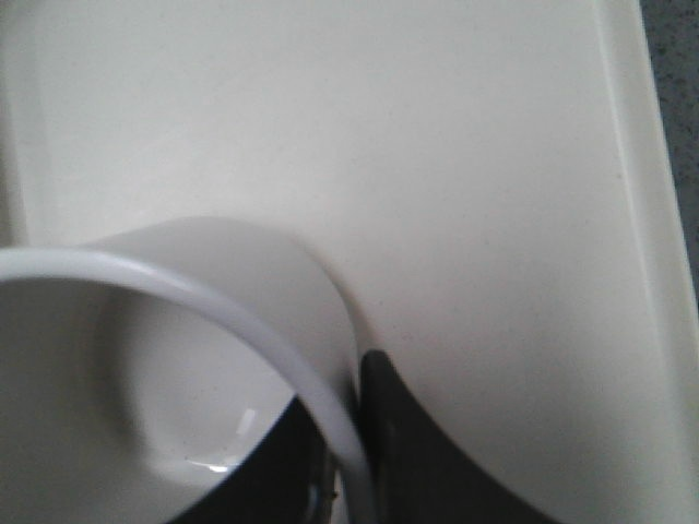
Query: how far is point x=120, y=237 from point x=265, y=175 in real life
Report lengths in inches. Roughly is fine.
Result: 2 inches
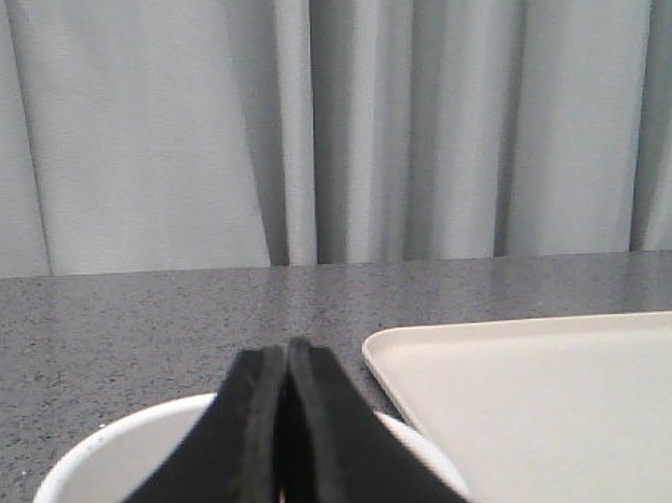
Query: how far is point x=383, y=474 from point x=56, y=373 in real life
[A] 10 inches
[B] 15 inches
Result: B
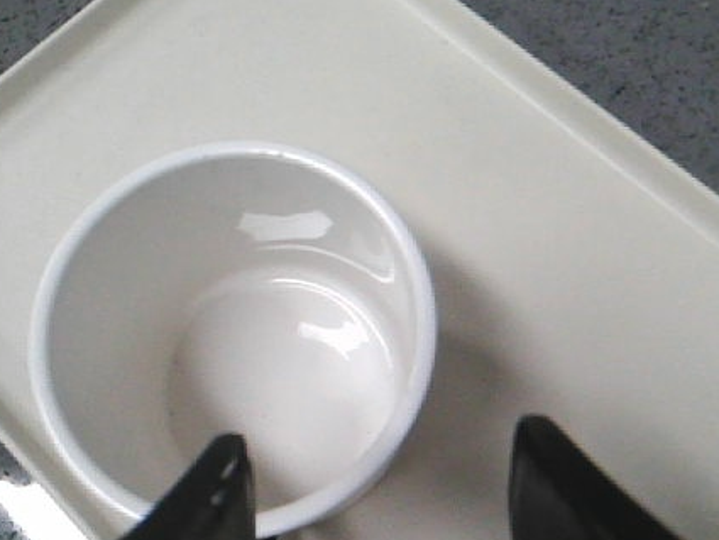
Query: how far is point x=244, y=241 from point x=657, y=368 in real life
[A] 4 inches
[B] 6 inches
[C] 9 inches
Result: B
